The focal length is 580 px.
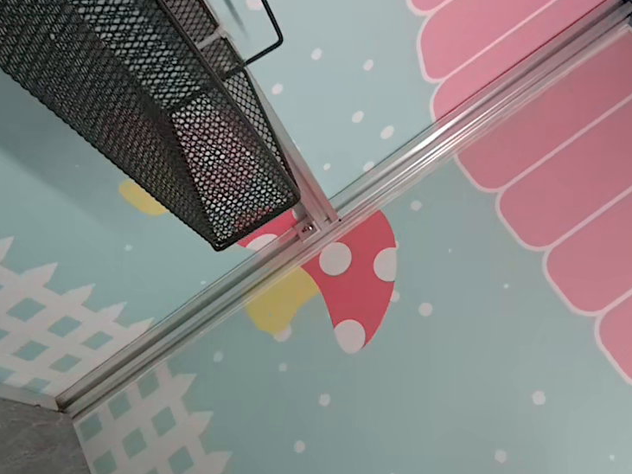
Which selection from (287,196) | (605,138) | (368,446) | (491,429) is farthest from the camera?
(605,138)

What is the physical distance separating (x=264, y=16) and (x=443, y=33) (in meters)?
0.253

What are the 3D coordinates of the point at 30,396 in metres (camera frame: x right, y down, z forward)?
(-0.361, 0.196, 0.776)

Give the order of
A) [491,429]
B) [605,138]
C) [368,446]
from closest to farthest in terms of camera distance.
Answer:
[491,429]
[368,446]
[605,138]

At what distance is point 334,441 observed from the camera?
722 millimetres

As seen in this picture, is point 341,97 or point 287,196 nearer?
point 287,196

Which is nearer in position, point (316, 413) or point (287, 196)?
point (287, 196)

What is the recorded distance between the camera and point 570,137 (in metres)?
0.780

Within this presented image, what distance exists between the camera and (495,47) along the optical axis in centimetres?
78.0

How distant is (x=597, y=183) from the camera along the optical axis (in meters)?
0.741

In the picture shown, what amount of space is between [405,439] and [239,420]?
0.228 metres

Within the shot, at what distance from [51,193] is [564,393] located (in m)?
0.592

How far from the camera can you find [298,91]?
67.2 cm

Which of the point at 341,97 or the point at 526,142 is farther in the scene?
the point at 526,142

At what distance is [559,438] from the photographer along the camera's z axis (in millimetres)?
632

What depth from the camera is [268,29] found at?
0.582 m

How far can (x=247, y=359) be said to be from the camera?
80.9 cm

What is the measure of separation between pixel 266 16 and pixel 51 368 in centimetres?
51.2

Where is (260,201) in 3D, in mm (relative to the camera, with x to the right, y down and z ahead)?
(-41, -25, 483)

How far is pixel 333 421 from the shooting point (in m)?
0.734

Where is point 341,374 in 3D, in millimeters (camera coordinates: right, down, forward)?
(36, 171, 755)

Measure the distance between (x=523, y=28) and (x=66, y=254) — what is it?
622 millimetres

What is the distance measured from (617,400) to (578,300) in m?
0.124
